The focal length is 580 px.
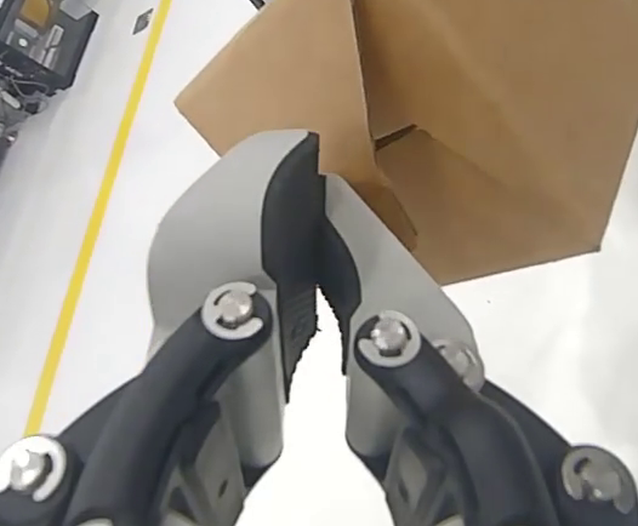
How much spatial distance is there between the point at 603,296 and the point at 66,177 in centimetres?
247.2

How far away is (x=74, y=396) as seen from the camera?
1.899m

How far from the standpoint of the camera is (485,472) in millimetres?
73

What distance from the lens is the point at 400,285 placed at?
10.3 centimetres

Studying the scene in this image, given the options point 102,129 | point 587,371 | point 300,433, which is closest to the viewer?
point 587,371

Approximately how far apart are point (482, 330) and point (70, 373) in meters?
1.815

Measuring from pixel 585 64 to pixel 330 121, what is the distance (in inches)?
2.46

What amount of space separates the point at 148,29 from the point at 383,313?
2728 mm

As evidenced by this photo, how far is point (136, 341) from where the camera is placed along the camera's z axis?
1.782 metres

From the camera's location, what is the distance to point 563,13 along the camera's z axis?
0.131 m

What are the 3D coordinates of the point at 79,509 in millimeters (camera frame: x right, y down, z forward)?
(-27, 28, 68)

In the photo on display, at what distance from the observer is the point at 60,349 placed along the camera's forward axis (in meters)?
2.039

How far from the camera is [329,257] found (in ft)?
0.386

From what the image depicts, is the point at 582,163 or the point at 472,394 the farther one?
the point at 582,163

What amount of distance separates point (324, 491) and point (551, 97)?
41.4cm

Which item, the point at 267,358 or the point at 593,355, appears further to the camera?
the point at 593,355

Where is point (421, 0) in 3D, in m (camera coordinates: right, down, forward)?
(0.020, -0.051, 0.108)

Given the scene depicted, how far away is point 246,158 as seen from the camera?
110mm

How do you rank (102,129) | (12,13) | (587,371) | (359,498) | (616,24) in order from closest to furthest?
(616,24), (587,371), (359,498), (102,129), (12,13)

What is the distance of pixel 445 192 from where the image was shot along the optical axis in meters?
0.136

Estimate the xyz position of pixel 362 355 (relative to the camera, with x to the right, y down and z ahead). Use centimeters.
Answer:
(0.6, 1.3, 8.7)

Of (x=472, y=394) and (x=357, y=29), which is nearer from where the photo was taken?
(x=472, y=394)

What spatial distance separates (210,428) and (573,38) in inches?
4.61
